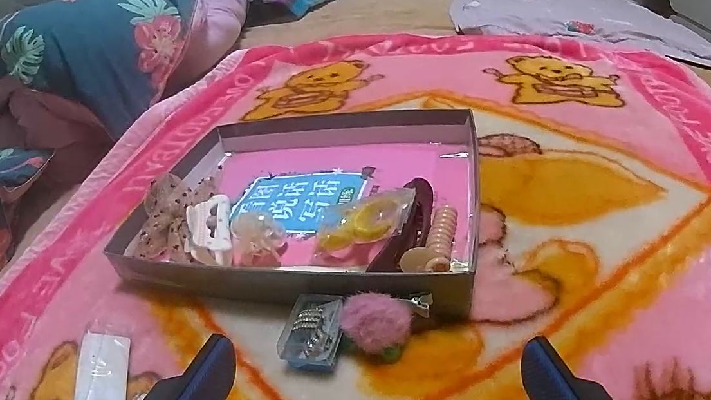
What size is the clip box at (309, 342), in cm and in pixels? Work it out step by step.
Actual size ≈ 4.6 cm
Edges: (305, 371), (316, 295)
Apparent size = √((316 − 305)² + (371 − 295)²) = 77 px
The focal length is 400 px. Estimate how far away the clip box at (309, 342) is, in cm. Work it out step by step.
Distance = focal length × actual size / apparent size = 400 × 4.6 / 77 = 23.9 cm
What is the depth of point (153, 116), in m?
0.556
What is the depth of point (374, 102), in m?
0.503
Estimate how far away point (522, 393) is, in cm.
19.3
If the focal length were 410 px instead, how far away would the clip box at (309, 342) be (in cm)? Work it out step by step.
Distance = focal length × actual size / apparent size = 410 × 4.6 / 77 = 24.5 cm
